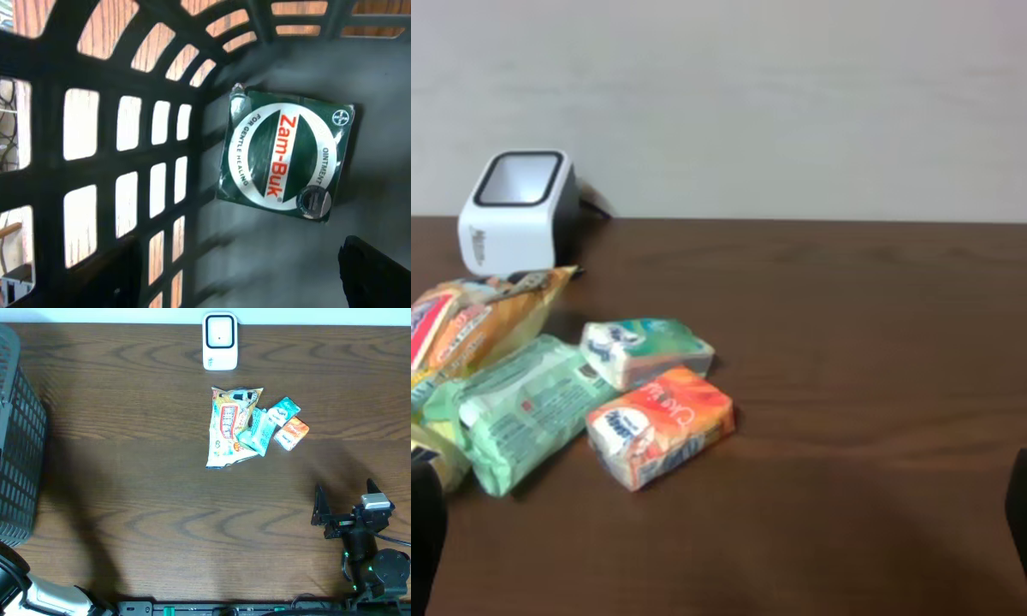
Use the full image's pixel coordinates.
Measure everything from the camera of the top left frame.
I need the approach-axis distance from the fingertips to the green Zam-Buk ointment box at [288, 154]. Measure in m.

0.056 metres or so.

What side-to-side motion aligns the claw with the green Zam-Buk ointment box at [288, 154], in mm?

My estimate is 26 millimetres to the right.

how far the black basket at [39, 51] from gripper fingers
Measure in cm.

Estimated at 8.0 centimetres.

